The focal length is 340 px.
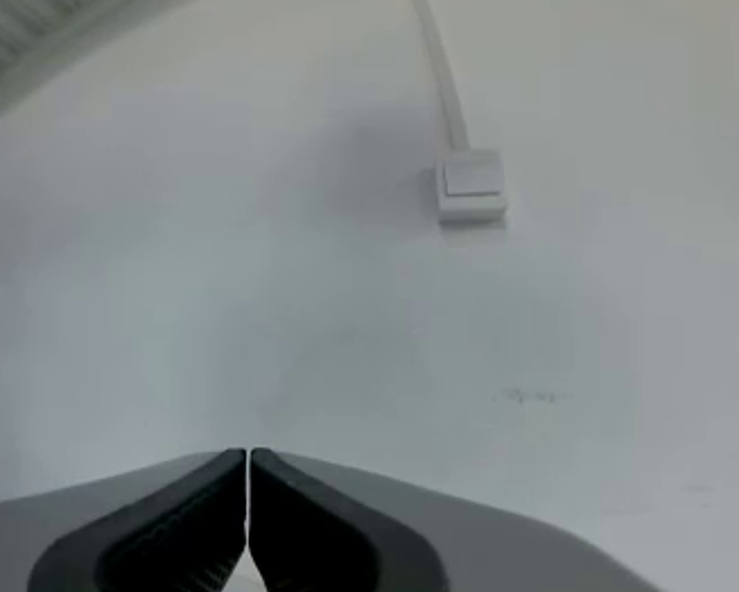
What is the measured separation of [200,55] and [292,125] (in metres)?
0.343

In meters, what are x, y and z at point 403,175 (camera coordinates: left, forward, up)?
(-0.052, 0.475, 0.166)

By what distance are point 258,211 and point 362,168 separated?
0.552 feet

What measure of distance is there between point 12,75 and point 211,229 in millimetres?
1618

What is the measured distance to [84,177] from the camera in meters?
0.577

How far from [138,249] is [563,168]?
68.4 cm

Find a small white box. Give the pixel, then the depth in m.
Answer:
[471, 186], 0.406 m

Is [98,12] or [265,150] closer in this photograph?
[265,150]

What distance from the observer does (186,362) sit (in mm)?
464

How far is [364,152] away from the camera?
1.601 ft

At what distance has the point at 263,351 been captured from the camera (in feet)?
1.489

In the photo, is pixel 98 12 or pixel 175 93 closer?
pixel 175 93

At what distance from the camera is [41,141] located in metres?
0.646

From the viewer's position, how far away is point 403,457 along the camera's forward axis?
0.410 meters

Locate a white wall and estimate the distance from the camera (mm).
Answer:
[209,240], 497 mm

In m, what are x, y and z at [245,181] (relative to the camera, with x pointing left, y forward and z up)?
(0.192, 0.507, 0.187)

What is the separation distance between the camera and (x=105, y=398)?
18.60 inches

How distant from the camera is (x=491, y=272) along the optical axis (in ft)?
1.437

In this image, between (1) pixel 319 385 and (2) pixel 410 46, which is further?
(2) pixel 410 46
